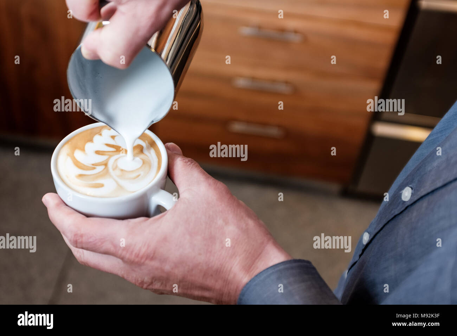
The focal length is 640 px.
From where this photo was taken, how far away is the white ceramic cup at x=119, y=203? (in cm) 52.5 centimetres
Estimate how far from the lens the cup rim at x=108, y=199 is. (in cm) 52.2 centimetres
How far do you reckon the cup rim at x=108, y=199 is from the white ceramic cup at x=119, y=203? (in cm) 1.0 centimetres
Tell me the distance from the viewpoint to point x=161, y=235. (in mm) 507 millimetres
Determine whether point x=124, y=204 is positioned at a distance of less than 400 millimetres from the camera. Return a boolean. False
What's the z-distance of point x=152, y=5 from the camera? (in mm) 464 millimetres
